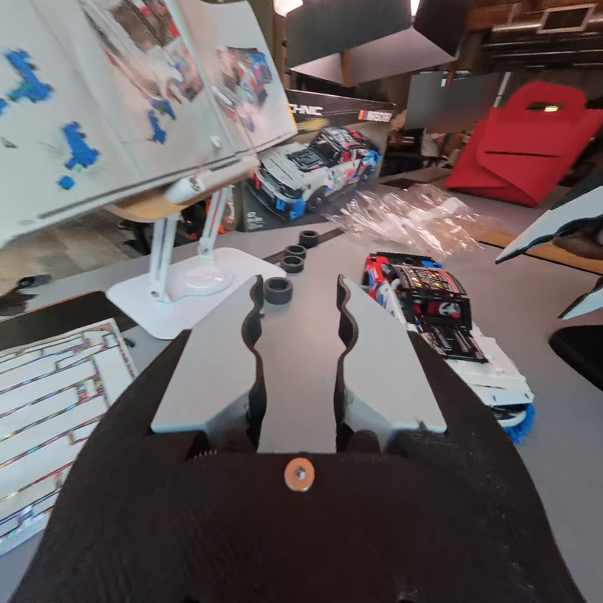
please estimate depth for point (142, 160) 181 mm.
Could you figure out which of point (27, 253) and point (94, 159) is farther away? Point (27, 253).
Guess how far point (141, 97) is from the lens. 191 mm.
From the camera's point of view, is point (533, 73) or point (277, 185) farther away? Point (533, 73).
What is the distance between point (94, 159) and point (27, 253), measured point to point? 2468 mm.
